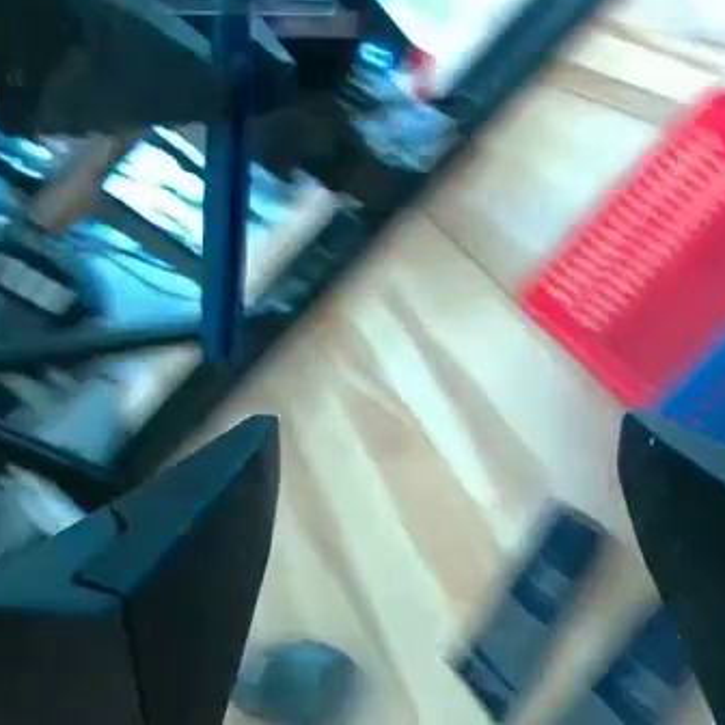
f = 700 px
Prompt: Could you estimate how far the razor at <223, 186> is from the camera? A rough figure will do.
Response: 16 centimeters.

Prompt: Does aligning the hand with the razor at <223, 186> involve moving right?
Response: No.

Prompt: Along the hand's up/down axis, how far is the razor at <223, 186> from the gripper's pointing line? A rough figure will do.
Response: Up: 3 centimeters.

